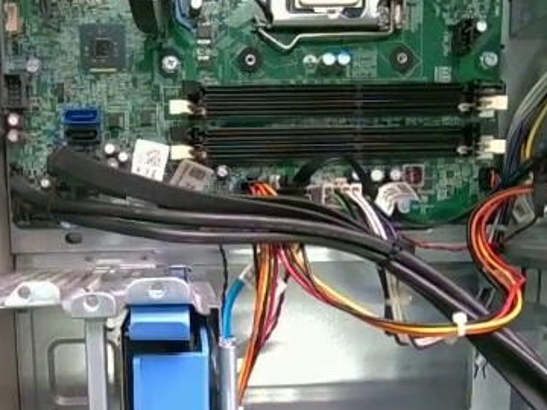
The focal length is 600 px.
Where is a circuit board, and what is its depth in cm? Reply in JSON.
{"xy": [52, 20], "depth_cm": 28.8}
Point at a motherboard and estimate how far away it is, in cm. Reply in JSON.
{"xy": [218, 56], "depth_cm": 29.3}
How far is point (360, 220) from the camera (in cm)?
26.4
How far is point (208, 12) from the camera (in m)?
0.291
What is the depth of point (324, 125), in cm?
29.6
